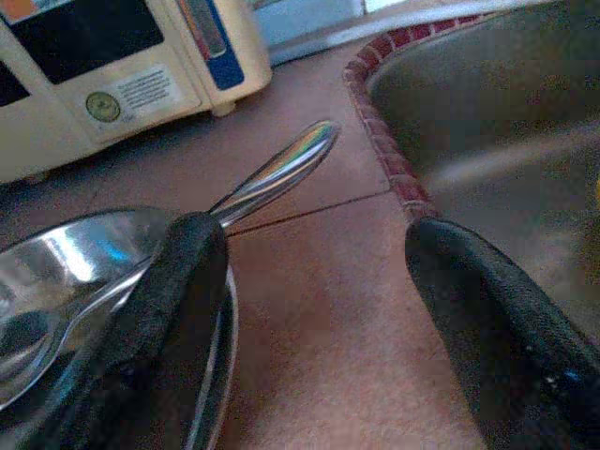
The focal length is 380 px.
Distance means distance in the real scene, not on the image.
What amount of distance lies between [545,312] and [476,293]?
0.012 m

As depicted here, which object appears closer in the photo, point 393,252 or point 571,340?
point 571,340

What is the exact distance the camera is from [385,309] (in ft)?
0.413

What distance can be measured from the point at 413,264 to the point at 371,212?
0.204ft

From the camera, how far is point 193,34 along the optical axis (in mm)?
212

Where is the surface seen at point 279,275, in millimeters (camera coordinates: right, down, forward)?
(-9, 20, 152)

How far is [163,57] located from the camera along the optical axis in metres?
0.216

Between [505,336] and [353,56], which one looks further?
[353,56]

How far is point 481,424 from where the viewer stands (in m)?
0.073

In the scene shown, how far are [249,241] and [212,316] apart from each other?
0.087m

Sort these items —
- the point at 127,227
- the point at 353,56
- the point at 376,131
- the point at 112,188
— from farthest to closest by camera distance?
the point at 353,56 → the point at 112,188 → the point at 376,131 → the point at 127,227

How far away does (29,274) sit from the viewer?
0.164 m

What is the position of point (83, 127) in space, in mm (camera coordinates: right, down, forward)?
(-136, -60, 234)

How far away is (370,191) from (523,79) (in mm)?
233

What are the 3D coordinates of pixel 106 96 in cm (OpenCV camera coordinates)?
(-11.7, -7.7, 22.3)

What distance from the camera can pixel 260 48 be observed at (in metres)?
0.243

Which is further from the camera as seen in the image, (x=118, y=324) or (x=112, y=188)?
(x=112, y=188)

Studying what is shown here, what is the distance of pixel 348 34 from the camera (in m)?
0.307

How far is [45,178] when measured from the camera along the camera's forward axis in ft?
0.917

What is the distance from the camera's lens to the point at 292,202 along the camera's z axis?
0.184 meters

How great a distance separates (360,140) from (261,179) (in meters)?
0.098

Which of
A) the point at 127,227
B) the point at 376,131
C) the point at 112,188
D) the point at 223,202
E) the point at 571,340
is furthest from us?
the point at 112,188

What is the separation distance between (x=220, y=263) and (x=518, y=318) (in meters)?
0.066
